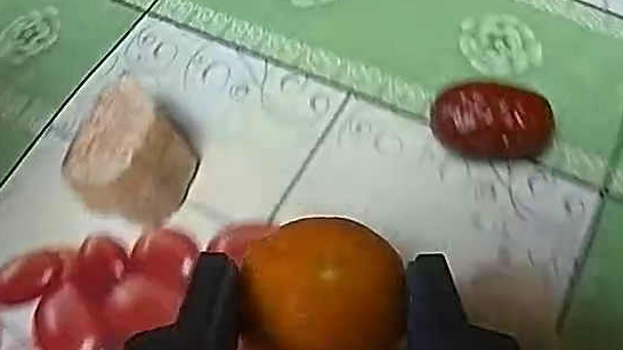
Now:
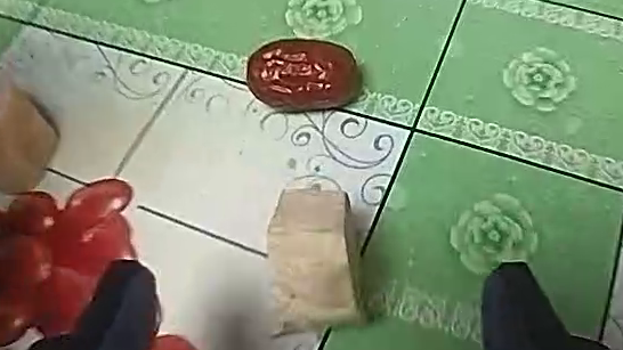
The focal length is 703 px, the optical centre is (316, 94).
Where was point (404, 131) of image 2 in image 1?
[595, 195]
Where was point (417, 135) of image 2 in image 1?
[608, 200]
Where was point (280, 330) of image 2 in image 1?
out of view
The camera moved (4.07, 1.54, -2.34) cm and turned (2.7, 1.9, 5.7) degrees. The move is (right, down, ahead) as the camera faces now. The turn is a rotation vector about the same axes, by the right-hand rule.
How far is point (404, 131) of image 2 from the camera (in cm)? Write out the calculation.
Match in image 1: (595, 195)
Lens distortion: too large to triangulate
Depth ≈ 18.2 cm
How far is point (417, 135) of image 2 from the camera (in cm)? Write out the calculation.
Match in image 1: (608, 200)
Lens distortion: too large to triangulate
Depth ≈ 18.1 cm
